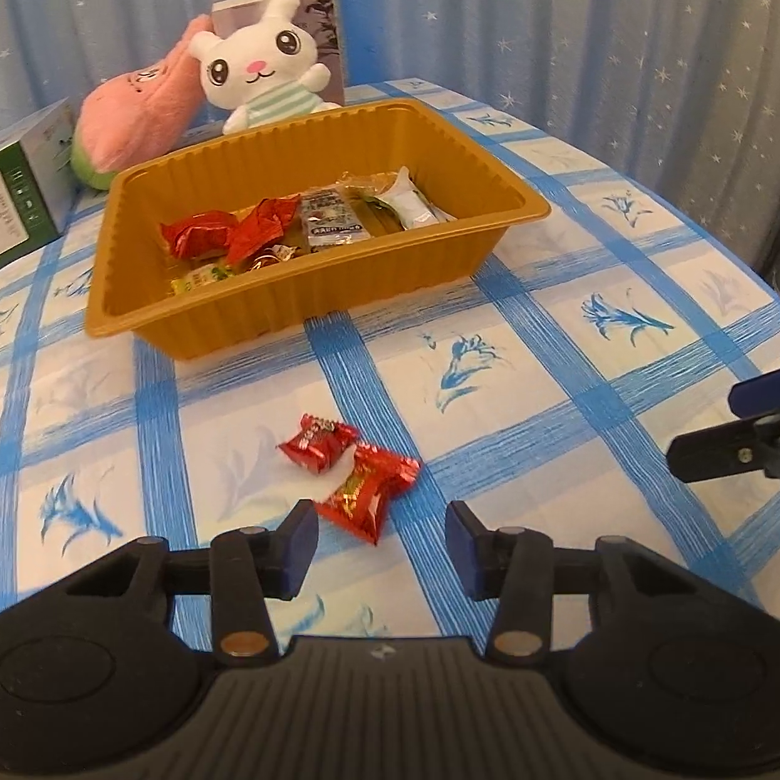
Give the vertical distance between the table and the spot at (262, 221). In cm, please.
Approximately 3.7 centimeters
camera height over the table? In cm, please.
Approximately 20.0 centimeters
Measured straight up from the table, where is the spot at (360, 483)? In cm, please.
Approximately 1.8 centimeters
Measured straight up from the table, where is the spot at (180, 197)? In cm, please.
Approximately 3.4 centimeters
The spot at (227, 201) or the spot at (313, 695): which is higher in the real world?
The spot at (313, 695)
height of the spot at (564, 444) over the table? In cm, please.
Approximately 0.0 centimeters
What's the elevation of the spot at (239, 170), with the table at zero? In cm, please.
Approximately 4.1 centimeters
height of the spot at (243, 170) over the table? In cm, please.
Approximately 4.0 centimeters
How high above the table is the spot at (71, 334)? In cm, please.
Approximately 0.0 centimeters
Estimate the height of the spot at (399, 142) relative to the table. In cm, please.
Approximately 3.5 centimeters
